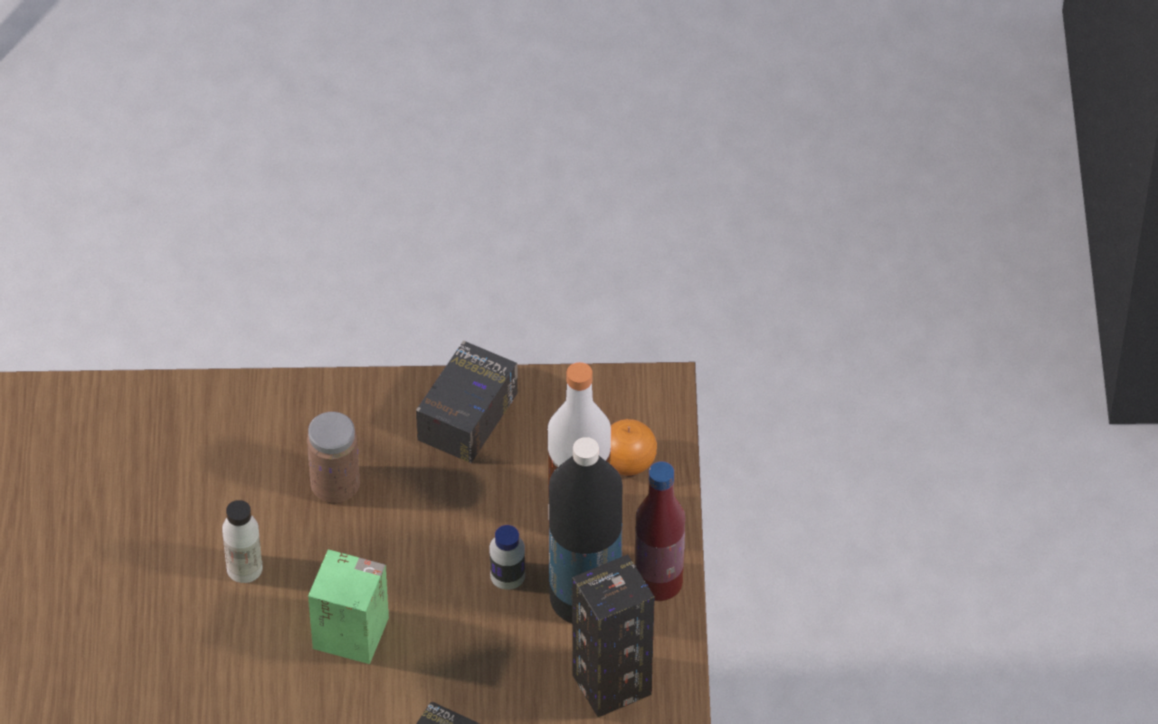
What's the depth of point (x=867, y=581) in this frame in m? 6.34 m
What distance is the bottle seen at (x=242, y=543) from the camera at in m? 5.30 m
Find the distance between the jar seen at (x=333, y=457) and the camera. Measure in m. 5.36 m
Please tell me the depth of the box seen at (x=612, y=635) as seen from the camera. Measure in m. 5.13 m
